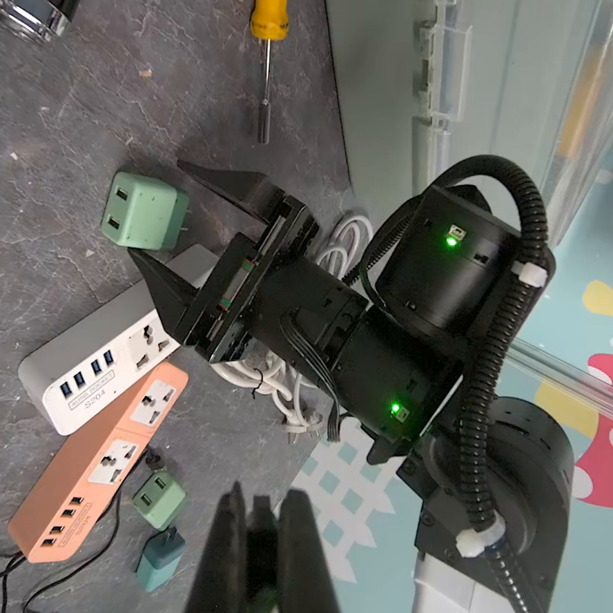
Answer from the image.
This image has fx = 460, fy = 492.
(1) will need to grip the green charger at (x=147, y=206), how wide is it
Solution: 5.1 cm
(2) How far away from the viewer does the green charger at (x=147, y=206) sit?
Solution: 29.0 cm
